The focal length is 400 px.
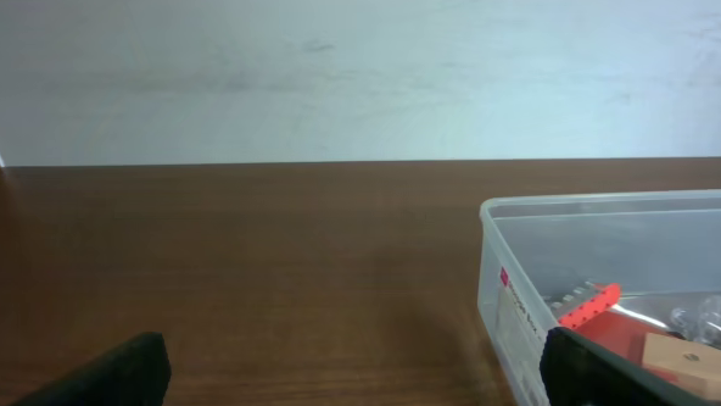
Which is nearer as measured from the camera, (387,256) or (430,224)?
(387,256)

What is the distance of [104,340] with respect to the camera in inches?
12.48

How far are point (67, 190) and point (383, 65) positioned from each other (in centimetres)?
48.5

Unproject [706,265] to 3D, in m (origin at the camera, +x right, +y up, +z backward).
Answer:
(0.308, -0.055, -0.349)

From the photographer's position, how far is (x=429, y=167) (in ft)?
1.995

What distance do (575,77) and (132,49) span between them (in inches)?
25.01

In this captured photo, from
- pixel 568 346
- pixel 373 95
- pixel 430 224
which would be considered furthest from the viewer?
pixel 373 95

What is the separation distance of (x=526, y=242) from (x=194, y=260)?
32.2 cm

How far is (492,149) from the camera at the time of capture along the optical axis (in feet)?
2.053

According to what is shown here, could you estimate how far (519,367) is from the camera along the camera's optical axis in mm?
250

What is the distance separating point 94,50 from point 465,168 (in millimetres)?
562

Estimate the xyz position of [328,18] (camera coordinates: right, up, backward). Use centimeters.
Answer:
(-4.4, 24.9, -53.9)

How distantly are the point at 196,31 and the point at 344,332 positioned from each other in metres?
0.460

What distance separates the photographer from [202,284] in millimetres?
377

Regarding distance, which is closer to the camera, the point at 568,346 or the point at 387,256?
the point at 568,346

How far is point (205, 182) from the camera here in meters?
0.576

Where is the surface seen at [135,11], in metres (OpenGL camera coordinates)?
(-0.305, 0.259, -0.534)

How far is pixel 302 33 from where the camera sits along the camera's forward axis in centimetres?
54.7

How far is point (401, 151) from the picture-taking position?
0.627m

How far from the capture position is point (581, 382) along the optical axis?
0.079m

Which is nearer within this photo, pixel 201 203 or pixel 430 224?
pixel 430 224

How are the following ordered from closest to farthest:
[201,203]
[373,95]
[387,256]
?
1. [387,256]
2. [201,203]
3. [373,95]

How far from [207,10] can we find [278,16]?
0.312 feet
